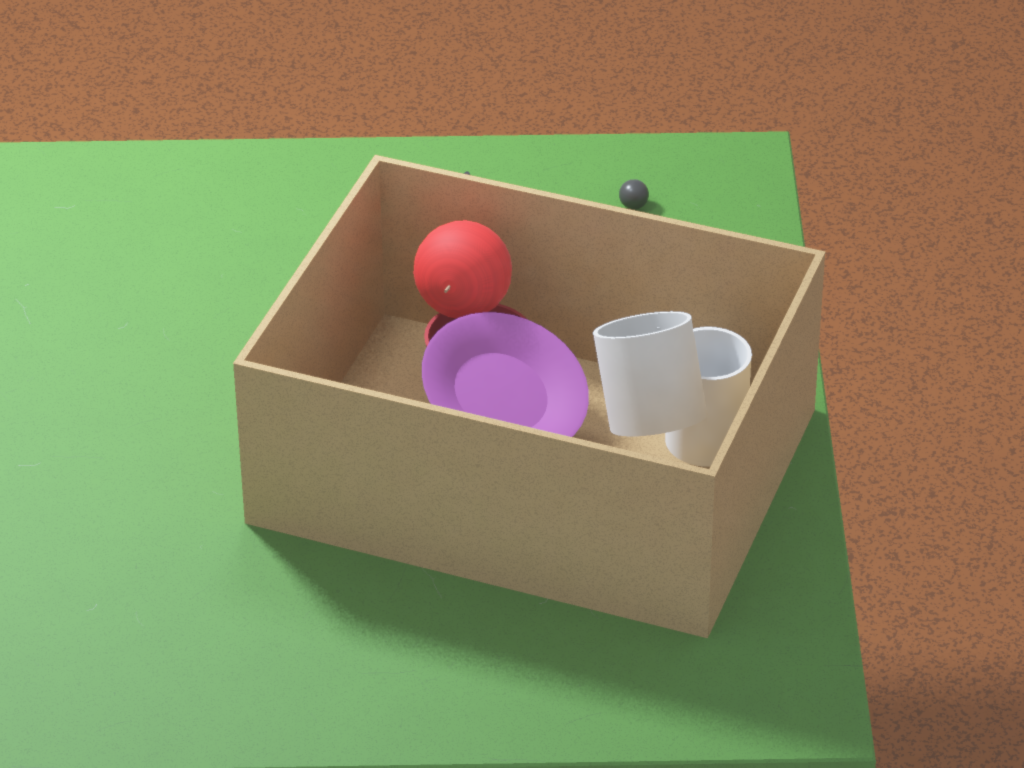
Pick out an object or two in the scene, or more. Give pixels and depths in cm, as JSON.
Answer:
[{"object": "plate", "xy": [506, 373], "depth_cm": 287.0}]

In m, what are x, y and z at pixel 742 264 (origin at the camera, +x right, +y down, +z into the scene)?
(0.192, -0.100, 2.885)

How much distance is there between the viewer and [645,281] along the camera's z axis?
9.623 ft

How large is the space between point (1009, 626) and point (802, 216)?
2.438ft

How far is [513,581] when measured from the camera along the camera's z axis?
2.784 metres

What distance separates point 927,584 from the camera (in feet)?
12.152

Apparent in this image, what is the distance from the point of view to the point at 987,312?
4065 mm

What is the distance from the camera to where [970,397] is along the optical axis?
394.5cm

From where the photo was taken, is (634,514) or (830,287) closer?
(634,514)

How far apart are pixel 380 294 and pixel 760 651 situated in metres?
0.524

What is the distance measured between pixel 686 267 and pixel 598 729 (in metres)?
0.443

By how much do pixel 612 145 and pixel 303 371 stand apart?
507 mm

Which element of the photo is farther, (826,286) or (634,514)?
(826,286)

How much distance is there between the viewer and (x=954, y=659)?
3615mm

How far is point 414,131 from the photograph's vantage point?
14.280ft

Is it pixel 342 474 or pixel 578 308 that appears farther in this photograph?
pixel 578 308

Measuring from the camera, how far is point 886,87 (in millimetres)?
4423

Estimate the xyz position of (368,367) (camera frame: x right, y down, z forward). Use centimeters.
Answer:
(-12.4, -1.4, 300.4)
